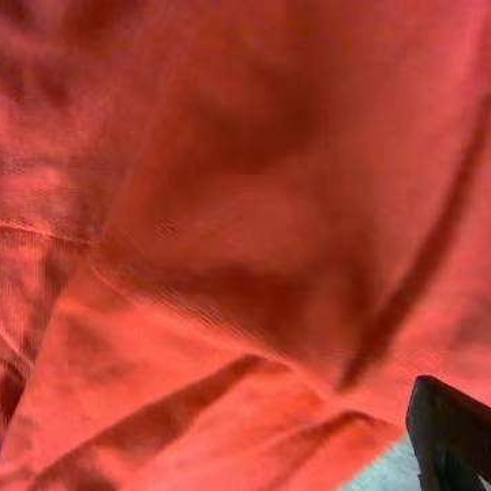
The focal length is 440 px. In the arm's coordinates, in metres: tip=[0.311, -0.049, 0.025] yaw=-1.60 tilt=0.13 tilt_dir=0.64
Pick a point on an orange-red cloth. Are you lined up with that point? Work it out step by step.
Orange-red cloth: pixel (213, 212)
Where the gripper would land: (206, 330)
Gap right in the picture ≈ 0.001 m
Gap up in the picture ≈ 0.032 m
Picture right, in the arm's axes = (cos(yaw), sin(yaw)) = (cos(-1.60), sin(-1.60)) = (-0.029, -1.000)
Picture up, in the arm's axes = (-sin(yaw), cos(yaw)) = (1.000, -0.029)
Move = gap right × picture right + gap up × picture up = 0.001 × (-0.029, -1.000) + 0.032 × (1.000, -0.029) = (0.032, -0.002) m
Goal = tip + move = (0.311, -0.049) + (0.032, -0.002) = (0.343, -0.051) m
Length of the move = √(0.032² + (-0.002)²) = 0.032 m
Lined up (within 0.02 m)? 0.032 ≥ 0.02, so no
